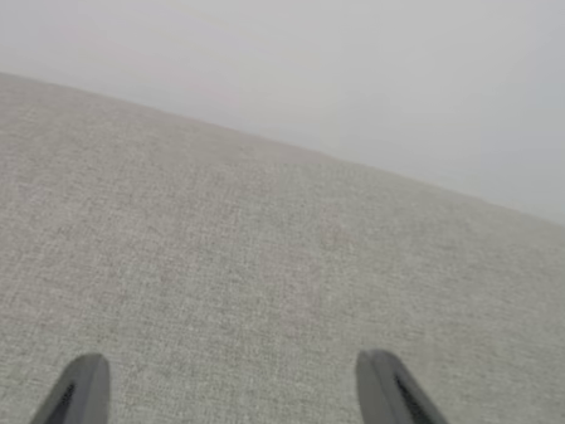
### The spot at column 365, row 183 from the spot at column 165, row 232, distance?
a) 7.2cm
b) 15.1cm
b) 15.1cm

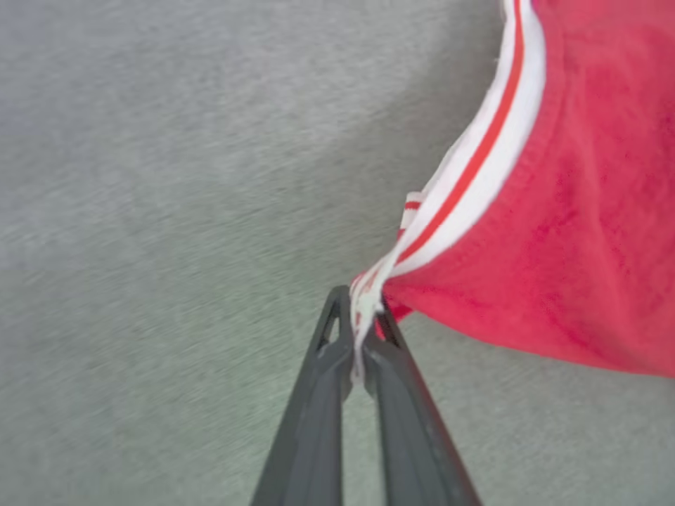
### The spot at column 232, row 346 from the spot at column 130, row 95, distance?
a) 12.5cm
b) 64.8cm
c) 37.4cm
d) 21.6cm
a) 12.5cm

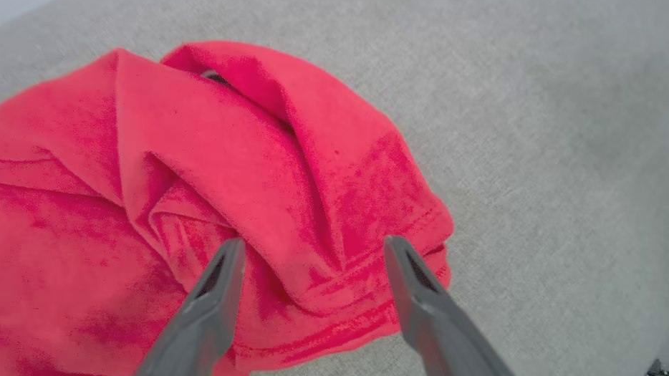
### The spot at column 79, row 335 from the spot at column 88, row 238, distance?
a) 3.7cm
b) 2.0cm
a) 3.7cm

